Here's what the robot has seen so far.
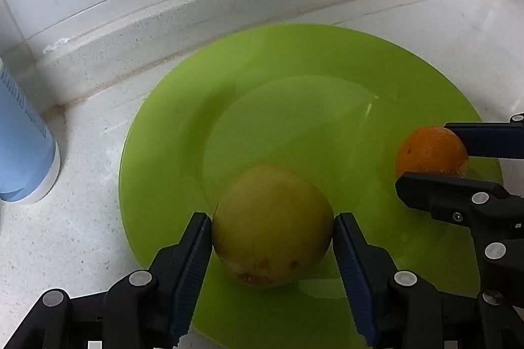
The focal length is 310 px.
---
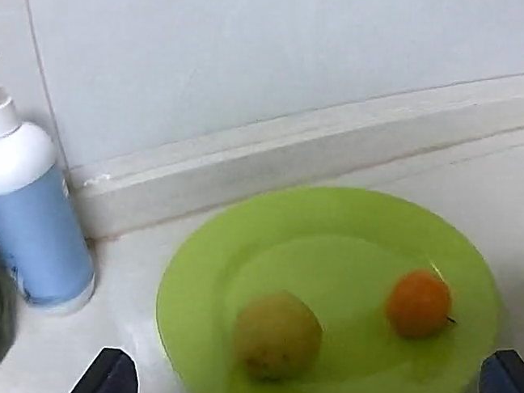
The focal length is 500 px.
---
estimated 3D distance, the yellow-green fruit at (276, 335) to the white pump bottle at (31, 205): 6 inches.
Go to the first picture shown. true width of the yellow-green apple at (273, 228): 2 inches.
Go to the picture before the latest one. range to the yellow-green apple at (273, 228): 4 inches.
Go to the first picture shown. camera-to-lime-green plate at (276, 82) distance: 8 inches.
